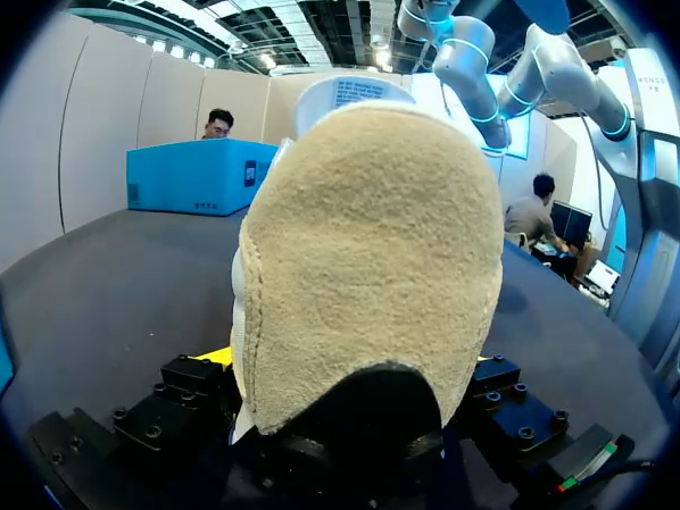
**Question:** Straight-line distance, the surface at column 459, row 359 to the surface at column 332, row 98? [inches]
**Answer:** 5.5 inches

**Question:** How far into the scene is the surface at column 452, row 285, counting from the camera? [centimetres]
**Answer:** 5.0 centimetres

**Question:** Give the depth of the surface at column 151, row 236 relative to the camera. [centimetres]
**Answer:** 27.3 centimetres

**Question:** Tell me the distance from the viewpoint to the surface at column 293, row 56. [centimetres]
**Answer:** 475.3 centimetres

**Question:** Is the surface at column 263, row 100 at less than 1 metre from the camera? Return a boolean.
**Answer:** False

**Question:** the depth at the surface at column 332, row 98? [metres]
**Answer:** 0.119 metres

